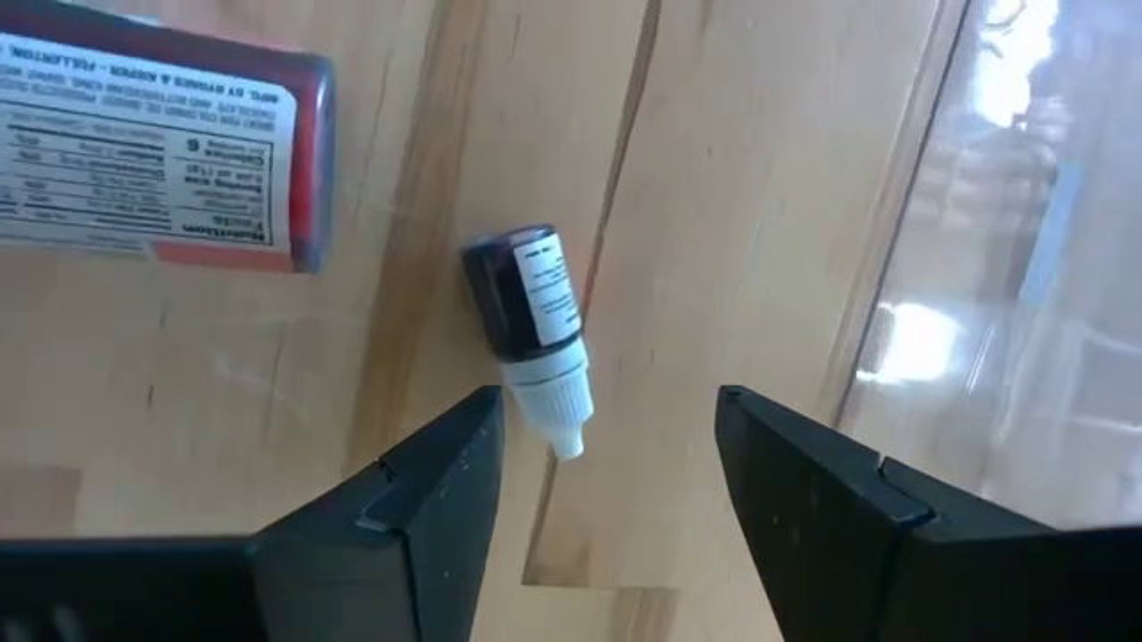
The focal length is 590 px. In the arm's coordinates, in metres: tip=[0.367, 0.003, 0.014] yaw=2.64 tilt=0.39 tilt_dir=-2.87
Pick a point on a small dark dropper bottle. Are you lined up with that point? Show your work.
Small dark dropper bottle: at (529, 334)
Spot straight below the gripper: (600, 402)
Offset right in the picture ≈ -0.016 m
Offset up in the picture ≈ 0.015 m
Picture right, in the arm's axes = (cos(yaw), sin(yaw)) = (cos(2.64), sin(2.64)) = (-0.877, 0.481)
Picture up, in the arm's axes = (-sin(yaw), cos(yaw)) = (-0.481, -0.877)
Move = offset right · picture right + offset up · picture up = -0.016 · (-0.877, 0.481) + 0.015 · (-0.481, -0.877) = (0.007, -0.021) m
New position = tip + move = (0.367, 0.003) + (0.007, -0.021) = (0.374, -0.018) m
Distance to move = √(0.007² + (-0.021)²) = 0.022 m
Lined up (within 0.02 m)? 0.022 ≥ 0.02, so no
